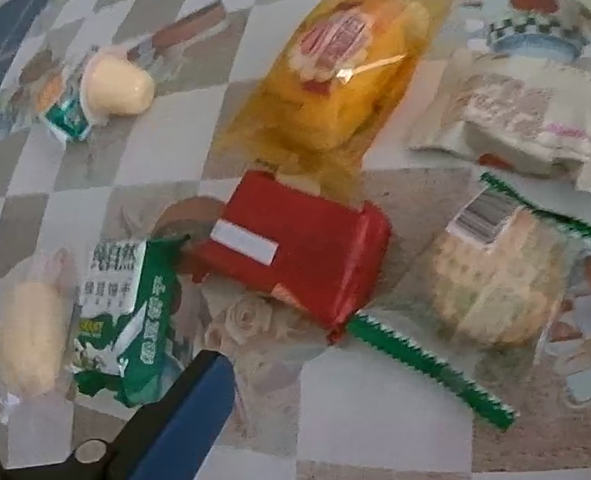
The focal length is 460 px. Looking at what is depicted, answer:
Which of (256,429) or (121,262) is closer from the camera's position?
(256,429)

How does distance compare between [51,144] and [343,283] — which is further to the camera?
[51,144]

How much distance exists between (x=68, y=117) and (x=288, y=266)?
0.662ft

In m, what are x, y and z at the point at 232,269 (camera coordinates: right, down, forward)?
(-0.024, 0.011, 0.172)

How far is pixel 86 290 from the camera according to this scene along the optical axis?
203mm

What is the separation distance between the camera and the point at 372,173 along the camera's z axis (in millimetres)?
193

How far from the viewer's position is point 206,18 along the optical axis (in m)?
0.282

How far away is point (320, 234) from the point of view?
16.3cm

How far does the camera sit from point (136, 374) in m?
0.184

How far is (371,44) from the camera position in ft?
0.579

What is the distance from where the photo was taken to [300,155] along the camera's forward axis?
0.192m

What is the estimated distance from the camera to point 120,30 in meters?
0.323

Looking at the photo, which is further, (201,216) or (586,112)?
(201,216)

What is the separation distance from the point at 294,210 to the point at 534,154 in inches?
3.66

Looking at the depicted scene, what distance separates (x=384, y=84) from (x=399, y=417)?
0.133 metres

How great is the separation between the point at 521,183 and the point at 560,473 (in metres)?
0.115

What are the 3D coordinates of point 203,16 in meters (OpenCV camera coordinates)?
(-0.070, -0.148, 0.284)
